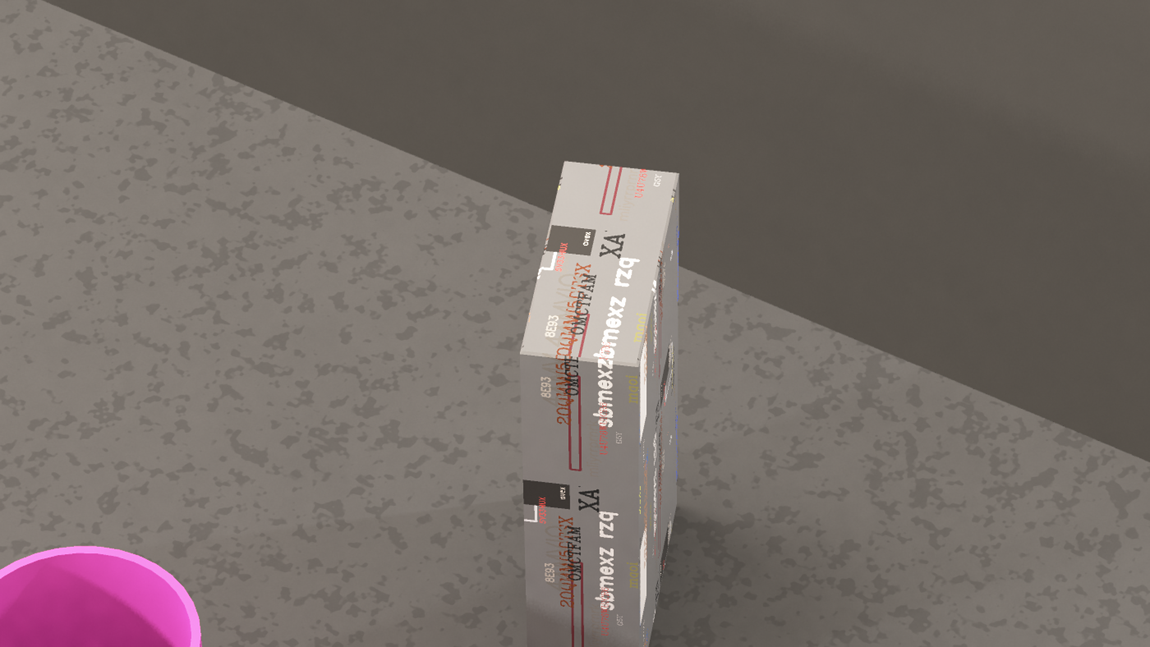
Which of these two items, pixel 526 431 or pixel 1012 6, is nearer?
pixel 526 431

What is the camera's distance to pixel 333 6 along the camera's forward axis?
93.29 inches

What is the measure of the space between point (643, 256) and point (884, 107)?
0.53m

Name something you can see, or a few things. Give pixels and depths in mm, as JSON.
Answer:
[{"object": "box", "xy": [601, 408], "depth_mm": 1688}]

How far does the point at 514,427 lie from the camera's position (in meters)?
1.88

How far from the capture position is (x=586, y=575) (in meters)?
1.75

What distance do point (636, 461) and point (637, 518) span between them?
0.093 feet

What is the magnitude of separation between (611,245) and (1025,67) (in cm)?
48.4

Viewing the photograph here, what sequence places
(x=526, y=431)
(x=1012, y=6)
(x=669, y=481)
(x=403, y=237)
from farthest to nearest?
(x=1012, y=6) > (x=403, y=237) > (x=669, y=481) > (x=526, y=431)

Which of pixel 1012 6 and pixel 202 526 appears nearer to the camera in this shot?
pixel 202 526

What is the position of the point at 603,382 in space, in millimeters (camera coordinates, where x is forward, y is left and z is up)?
(1679, -9, -19)

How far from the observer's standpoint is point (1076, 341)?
2.25 metres

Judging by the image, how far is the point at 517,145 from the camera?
236.4 cm

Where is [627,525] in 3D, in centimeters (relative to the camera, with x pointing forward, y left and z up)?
(172.8, -1.7, -6.7)

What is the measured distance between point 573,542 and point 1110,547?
214 mm

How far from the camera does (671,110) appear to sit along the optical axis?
90.18 inches

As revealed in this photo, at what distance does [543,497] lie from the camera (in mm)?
1725

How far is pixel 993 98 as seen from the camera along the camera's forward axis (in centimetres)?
217.5
